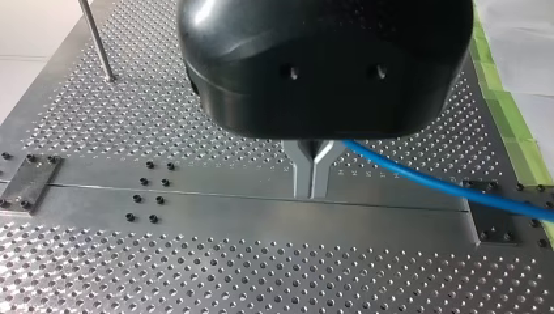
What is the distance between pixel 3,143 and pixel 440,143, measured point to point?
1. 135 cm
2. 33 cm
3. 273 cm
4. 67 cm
4.
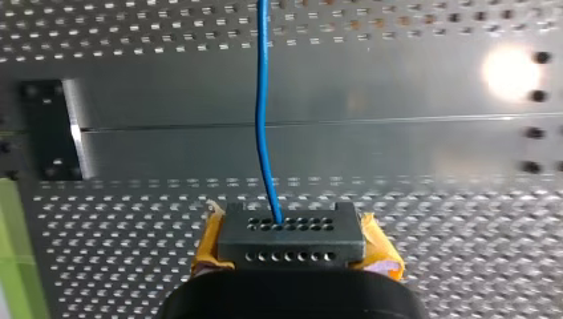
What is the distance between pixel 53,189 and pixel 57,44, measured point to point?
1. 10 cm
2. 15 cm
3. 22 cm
2.
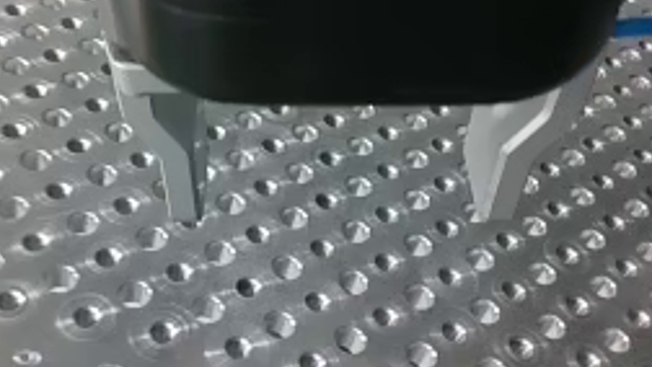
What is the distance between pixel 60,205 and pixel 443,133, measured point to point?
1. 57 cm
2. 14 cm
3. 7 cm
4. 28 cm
2.
